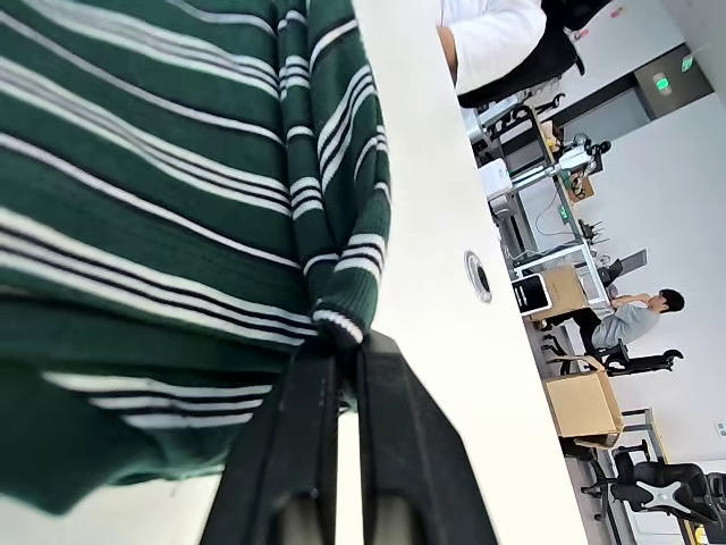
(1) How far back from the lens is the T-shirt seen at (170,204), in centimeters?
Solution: 11.1
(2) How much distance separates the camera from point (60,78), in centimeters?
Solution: 10.2
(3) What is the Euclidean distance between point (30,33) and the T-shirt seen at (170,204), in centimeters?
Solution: 6.5
